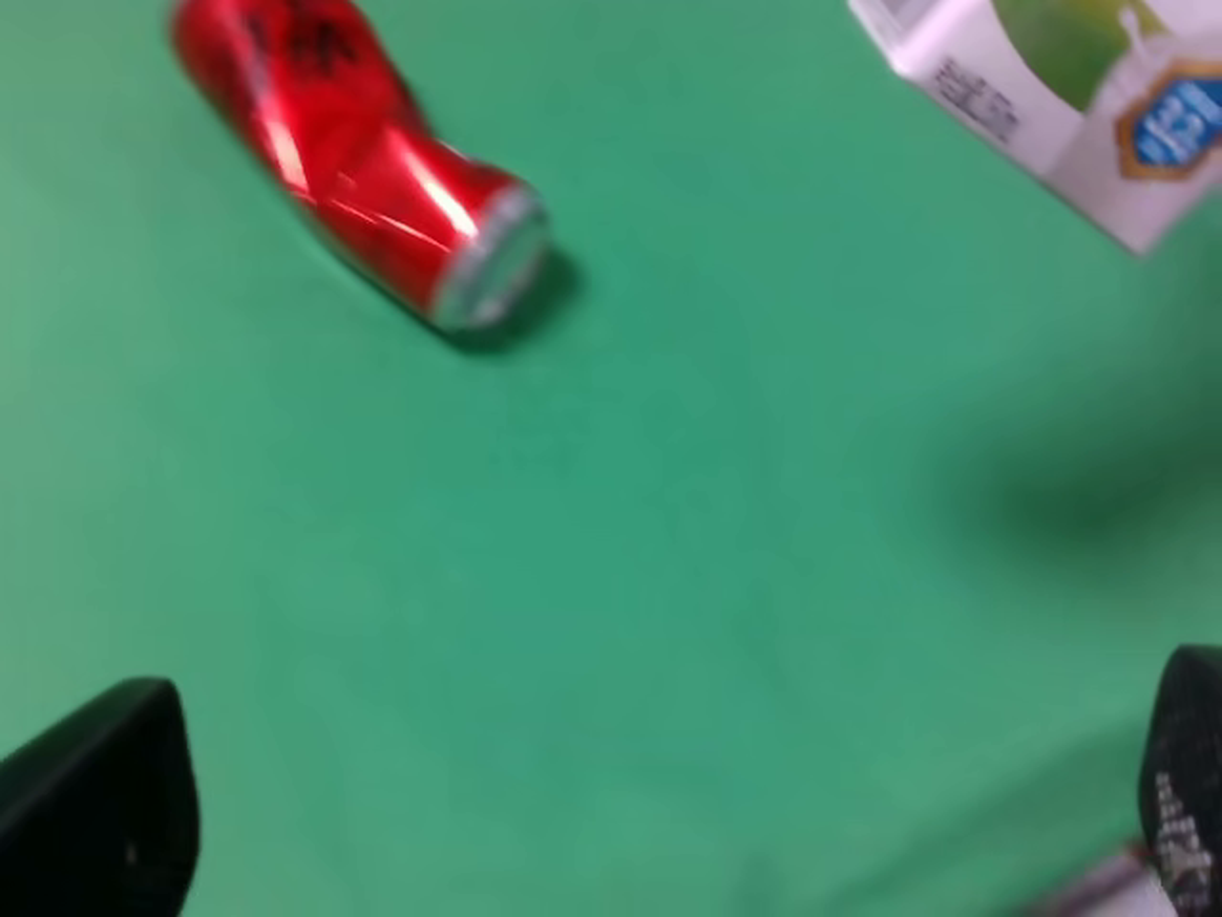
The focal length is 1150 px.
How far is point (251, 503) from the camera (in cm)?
34.6
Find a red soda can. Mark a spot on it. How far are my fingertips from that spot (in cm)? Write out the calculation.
Where the fingertips would meet: pixel (653, 748), depth ~ 12.4 cm
Red soda can: pixel (354, 153), depth ~ 35.3 cm
Ahead = object depth - fingertip depth = 35.3 - 12.4 = 22.9 cm
Right of the fingertips ~ -8.4 cm
Down from the fingertips ~ -12.5 cm
Total distance = sqrt(ahead**2 + right**2 + down**2) = sqrt(22.9**2 + (-8.4)**2 + (-12.5)**2) = 27.4 cm
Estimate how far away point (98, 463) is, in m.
0.342
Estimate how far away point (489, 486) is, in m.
0.363
